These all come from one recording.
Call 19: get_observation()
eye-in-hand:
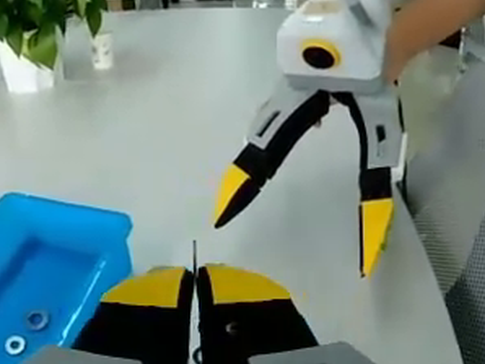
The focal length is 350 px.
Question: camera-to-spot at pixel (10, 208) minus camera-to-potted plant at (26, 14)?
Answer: about -20.7 centimetres

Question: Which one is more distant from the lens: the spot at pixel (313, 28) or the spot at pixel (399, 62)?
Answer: the spot at pixel (399, 62)

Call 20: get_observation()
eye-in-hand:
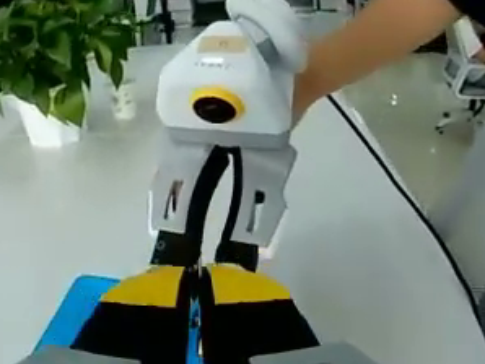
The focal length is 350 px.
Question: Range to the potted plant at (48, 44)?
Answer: about 45.6 centimetres

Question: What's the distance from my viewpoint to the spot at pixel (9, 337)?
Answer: about 25.4 centimetres

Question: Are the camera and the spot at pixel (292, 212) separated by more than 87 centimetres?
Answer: no

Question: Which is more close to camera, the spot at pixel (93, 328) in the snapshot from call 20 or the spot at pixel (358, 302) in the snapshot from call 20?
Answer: the spot at pixel (93, 328) in the snapshot from call 20

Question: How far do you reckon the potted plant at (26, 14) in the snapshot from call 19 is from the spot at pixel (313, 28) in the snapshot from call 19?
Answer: about 51.8 centimetres

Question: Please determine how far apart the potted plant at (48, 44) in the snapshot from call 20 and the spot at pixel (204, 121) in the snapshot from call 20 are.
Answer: about 43.9 centimetres

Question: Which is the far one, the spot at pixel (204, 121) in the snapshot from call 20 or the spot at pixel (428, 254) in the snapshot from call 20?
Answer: the spot at pixel (428, 254) in the snapshot from call 20

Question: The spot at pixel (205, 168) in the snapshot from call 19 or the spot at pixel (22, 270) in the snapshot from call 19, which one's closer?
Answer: the spot at pixel (22, 270) in the snapshot from call 19

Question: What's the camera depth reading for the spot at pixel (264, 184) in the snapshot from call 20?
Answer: about 20.4 centimetres

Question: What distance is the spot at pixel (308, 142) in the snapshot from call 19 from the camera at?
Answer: about 44.5 centimetres

